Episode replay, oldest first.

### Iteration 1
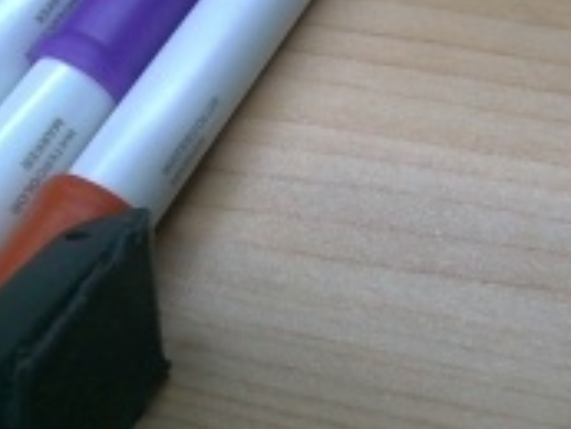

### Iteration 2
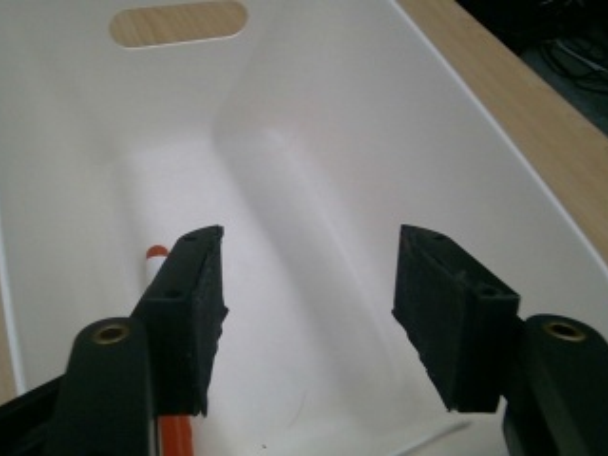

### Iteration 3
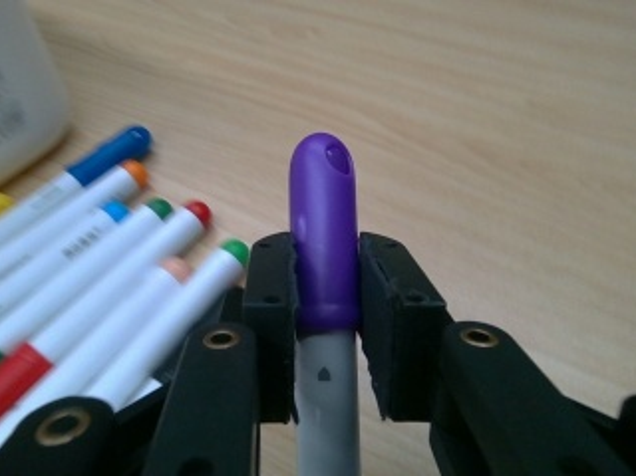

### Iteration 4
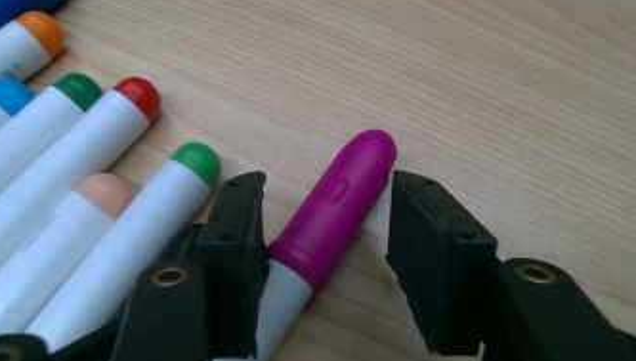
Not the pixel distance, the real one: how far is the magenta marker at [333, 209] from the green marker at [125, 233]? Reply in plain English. About 5.3 cm apart.
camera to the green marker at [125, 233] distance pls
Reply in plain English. Somewhere near 10.0 cm.
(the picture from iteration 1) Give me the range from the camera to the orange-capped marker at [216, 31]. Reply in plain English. Its depth is about 11.2 cm.
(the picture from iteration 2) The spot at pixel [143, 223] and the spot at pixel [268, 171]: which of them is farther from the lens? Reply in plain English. The spot at pixel [268, 171], it's more distant.
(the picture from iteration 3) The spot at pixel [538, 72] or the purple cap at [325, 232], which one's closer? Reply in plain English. Looks like the purple cap at [325, 232].
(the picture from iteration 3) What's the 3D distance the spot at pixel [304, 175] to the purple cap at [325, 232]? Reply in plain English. 1.6 cm
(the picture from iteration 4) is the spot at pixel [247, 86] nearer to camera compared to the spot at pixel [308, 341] nope
